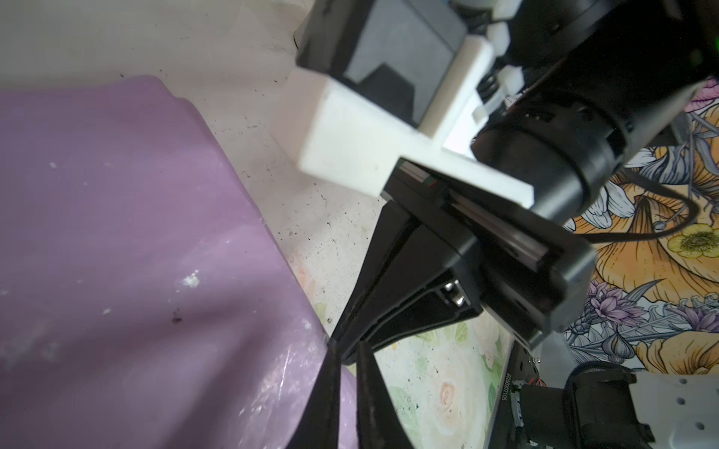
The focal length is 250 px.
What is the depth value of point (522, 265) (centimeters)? 9.6 cm.
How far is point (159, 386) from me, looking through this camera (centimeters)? 8.6 cm.
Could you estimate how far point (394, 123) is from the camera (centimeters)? 6.1 cm.
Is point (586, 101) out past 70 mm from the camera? Yep.
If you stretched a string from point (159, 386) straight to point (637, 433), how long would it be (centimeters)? 40.5 cm.
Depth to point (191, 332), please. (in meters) 0.096 m.
